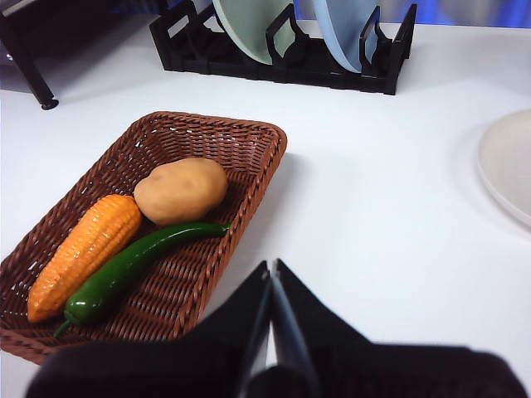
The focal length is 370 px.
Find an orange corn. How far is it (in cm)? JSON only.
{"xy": [85, 253], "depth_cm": 33.3}
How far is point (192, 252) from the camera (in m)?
0.372
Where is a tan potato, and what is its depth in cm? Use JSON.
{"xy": [180, 189], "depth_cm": 35.5}
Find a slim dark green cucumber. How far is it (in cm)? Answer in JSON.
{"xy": [137, 267], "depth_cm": 33.7}
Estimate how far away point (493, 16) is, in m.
0.645
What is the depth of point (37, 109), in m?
0.637
